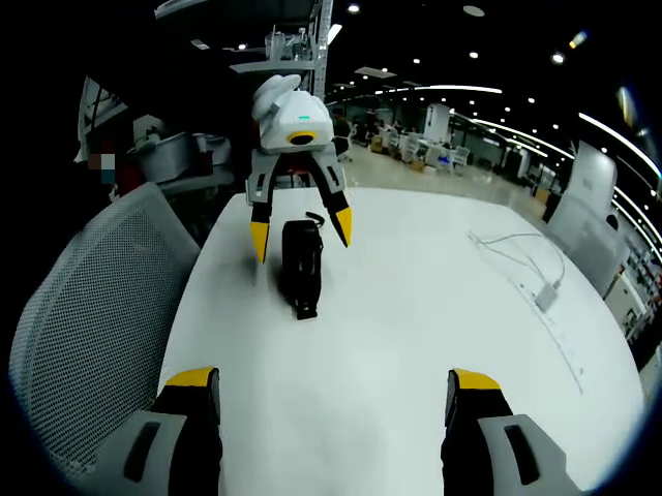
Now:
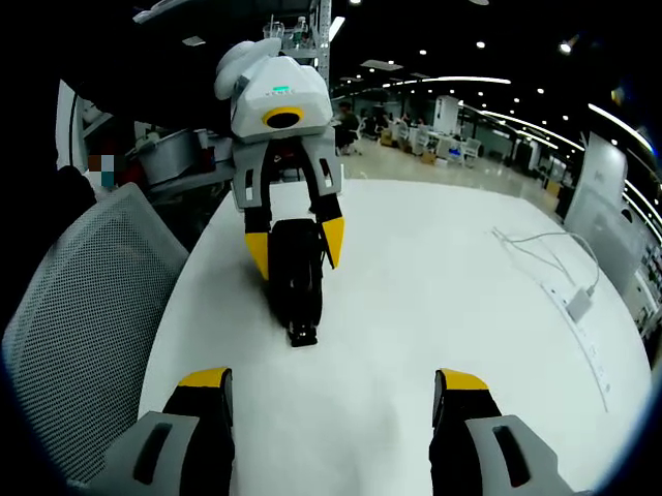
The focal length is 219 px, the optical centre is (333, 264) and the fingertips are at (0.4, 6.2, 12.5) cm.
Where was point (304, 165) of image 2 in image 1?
[314, 171]
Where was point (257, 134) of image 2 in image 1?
[279, 148]
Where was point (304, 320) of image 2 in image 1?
[306, 299]
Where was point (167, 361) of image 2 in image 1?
[183, 344]
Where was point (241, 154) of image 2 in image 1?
[256, 161]
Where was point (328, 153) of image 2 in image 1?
[332, 162]
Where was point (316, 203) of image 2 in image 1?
[327, 198]
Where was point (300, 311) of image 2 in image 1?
[303, 292]
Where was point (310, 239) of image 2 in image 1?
[313, 234]
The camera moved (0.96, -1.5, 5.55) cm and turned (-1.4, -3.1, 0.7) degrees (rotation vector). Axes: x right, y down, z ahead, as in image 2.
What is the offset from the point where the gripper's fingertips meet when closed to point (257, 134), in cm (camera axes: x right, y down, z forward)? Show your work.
Same point in image 1: (279, 148)
Lens distortion: too large to triangulate
Estimated depth ≈ 14.3 cm
Right of the camera ≈ -6.0 cm
Down from the camera ≈ -10.2 cm
From the fingertips = (right, down, depth) - fingertips = (-6.0, -10.2, 14.3) - (0.4, 6.2, 12.5) = (-6.4, -16.4, 1.8) cm
Between the fingers? no
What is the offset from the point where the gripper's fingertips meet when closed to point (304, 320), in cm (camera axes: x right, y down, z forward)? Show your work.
Same point in image 1: (306, 299)
Lens distortion: small
Corrected for the turn = (306, 299) rotated by (1.4, 3.1, -0.7) degrees = (318, 294)
Shift in y = 294 - 320 = -26 px
Pixels from centre = 294 - 264 = 30 px
Depth = (focal length × move down - pixels from centre × move ahead) / shift = (219 × (-1.5) - 30 × 5.55) / (-26) = (-328.5 - 166.5) / (-26) = -495 / (-26) = 19.0 cm
Right of the camera ≈ -2.6 cm
Down from the camera ≈ 5.0 cm
From the fingertips = (right, down, depth) - fingertips = (-2.6, 5.0, 19.0) - (0.4, 6.2, 12.5) = (-3.0, -1.2, 6.5) cm
Between the fingers? no
